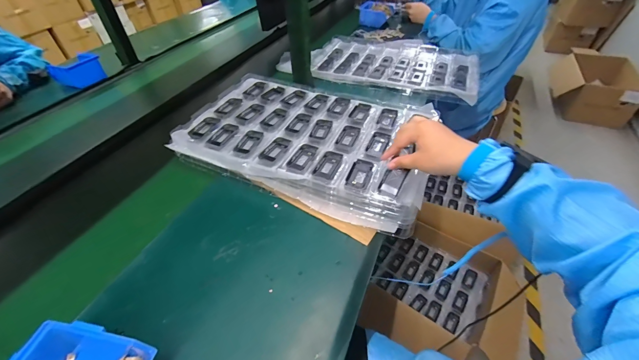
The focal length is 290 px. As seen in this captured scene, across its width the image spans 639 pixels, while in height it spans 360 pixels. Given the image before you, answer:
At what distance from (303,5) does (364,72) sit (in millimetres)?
276

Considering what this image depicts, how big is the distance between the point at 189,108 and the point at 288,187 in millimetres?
814

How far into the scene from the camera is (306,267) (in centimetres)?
44.6

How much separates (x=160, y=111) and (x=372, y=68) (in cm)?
80.0

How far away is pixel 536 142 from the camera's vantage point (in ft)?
5.82

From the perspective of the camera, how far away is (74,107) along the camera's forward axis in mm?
1001

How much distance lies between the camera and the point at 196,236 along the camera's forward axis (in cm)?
48.3

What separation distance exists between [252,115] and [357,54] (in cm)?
51.6

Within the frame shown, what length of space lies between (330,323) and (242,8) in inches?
81.08

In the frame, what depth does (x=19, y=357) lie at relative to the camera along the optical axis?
12.13 inches

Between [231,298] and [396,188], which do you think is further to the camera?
[396,188]

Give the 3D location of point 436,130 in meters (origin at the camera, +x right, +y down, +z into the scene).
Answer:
(0.174, -0.074, 0.428)

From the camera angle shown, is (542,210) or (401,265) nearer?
(542,210)

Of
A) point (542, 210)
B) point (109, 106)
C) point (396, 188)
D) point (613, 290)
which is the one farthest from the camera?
point (109, 106)

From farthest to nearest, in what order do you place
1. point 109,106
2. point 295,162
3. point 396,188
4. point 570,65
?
point 570,65 > point 109,106 > point 295,162 > point 396,188

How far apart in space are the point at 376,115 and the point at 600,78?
2.15m

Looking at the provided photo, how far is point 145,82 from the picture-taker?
1.13 meters

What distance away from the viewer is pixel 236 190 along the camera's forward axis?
21.77 inches

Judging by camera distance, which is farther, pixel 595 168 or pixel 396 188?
pixel 595 168

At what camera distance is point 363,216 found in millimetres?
485

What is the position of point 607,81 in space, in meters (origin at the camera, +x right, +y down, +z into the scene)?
(1.854, -0.632, 1.848)

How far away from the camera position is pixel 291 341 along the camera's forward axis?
0.38 metres

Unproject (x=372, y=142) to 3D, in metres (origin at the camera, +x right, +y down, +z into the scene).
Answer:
(0.107, -0.075, 0.574)
